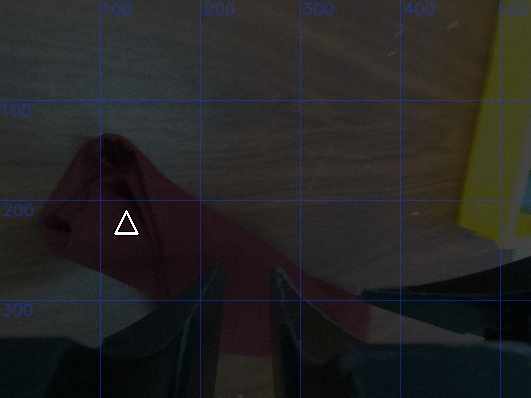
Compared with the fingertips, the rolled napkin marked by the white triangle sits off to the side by 5.9 centimetres to the left.
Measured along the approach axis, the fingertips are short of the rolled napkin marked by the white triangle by 3.0 centimetres.
